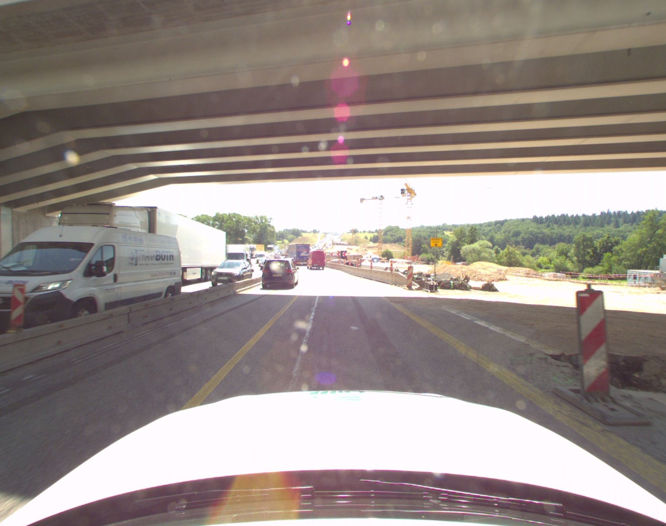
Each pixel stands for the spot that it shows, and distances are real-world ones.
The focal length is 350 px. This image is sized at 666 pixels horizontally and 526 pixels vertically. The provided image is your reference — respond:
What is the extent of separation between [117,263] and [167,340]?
344 cm

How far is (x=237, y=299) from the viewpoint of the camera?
44.7 feet

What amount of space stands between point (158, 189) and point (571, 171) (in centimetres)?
2074

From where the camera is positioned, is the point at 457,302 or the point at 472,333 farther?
the point at 457,302

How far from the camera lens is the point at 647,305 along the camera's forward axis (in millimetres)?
15189

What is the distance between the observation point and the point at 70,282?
7.35 m

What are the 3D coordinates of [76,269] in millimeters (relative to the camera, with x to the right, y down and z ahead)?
(-5683, 130, 7617)

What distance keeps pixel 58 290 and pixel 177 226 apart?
1217 centimetres

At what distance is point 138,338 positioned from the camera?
6960 mm

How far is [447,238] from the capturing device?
54.9ft

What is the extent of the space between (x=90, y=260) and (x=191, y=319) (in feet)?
8.91

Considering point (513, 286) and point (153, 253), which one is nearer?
point (153, 253)

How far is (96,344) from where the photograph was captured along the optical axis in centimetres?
642

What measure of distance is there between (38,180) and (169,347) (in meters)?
16.2

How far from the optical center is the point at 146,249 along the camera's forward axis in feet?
33.1

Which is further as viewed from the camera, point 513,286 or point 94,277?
point 513,286

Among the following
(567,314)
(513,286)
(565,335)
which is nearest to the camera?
(565,335)

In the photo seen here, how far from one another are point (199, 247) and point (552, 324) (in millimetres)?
20079

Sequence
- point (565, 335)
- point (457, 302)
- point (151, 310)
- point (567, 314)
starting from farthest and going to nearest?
point (457, 302), point (567, 314), point (151, 310), point (565, 335)

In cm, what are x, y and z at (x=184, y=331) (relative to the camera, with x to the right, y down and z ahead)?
(-324, 148, 750)

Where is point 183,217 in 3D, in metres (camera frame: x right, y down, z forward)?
(-8.52, -2.54, 19.57)

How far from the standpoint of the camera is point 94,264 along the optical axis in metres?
7.90

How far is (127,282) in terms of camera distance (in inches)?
358
